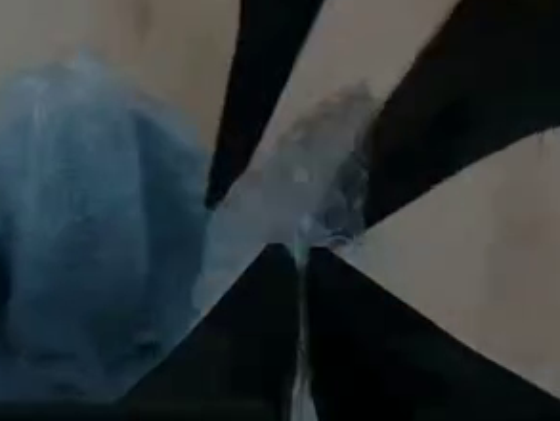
Is the mug at (33,245) or pixel (509,190) the nearer one?
Answer:
the mug at (33,245)
Is pixel (522,322) or pixel (553,71) the nearer one?
Answer:
pixel (553,71)
Is pixel (184,52) or pixel (249,376) the nearer one?
Answer:
pixel (249,376)
From the viewpoint of this shot, is pixel (471,280) under 620mm away?
Answer:
yep
At what distance from the camera does pixel (369,48) appear?
Answer:
294mm
How far apart are the mug at (33,245) and pixel (369,48) in real space, point to point?
Answer:
193mm
